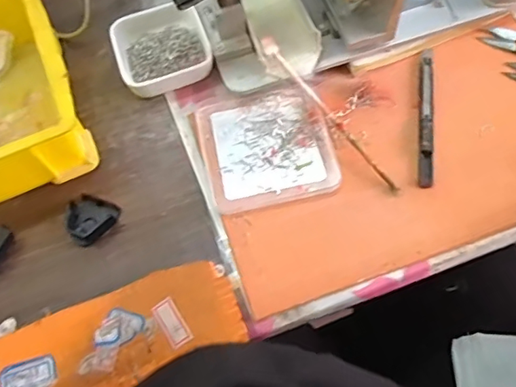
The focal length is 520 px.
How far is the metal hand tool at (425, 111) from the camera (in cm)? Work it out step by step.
Edges: (427, 51), (425, 188)
True span across the view ≈ 11.8 cm
Span in pixels = sqrt((427 - 425)^2 + (188 - 51)^2) = 137 px
Depth = focal length * true span / span in pixels = 520 * 11.8 / 137 = 44.8 cm
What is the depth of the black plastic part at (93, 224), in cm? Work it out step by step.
Edges: (65, 217), (120, 217)
True span across the view ≈ 4.4 cm
Span in pixels = 120 - 65 = 55 px
Depth = focal length * true span / span in pixels = 520 * 4.4 / 55 = 41.6 cm
